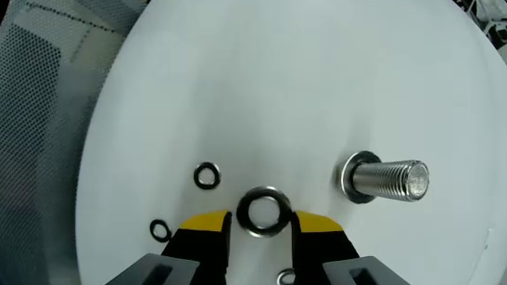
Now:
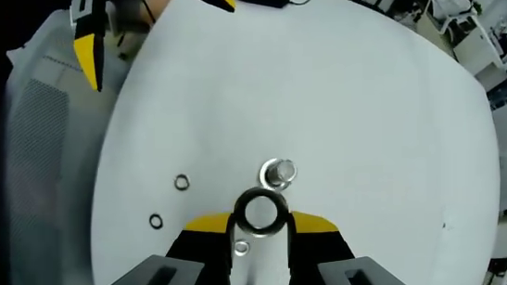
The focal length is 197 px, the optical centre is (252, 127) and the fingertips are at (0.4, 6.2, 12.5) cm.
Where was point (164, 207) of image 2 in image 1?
[172, 211]
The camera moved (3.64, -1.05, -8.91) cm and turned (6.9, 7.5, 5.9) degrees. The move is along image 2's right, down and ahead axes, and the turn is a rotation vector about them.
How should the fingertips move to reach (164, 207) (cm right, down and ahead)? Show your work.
Match in image 1: (172, 211)
Lens distortion: large, but it mostly cancels out here
Corrected for the turn = (172, 211) rotated by (-6.9, -7.5, -5.9) degrees = (145, 258)
Shift in y = 258 - 207 = 51 px
Pixels from centre = 258 - 127 = 131 px
Depth = (focal length * move down - pixels from centre * move ahead) / shift = (197 * (-1.05) - 131 * (-8.91)) / 51 = (-206.85 - (-1167.21)) / 51 = 960.36 / 51 = 18.8 cm
Right of the camera ~ -9.6 cm
Down from the camera ~ 8.8 cm
Offset = (right, down, depth) - fingertips = (-9.6, 8.8, 18.8) - (0.4, 6.2, 12.5) = (-10.0, 2.6, 6.3) cm
If I closed now, would that point be between the fingertips? no
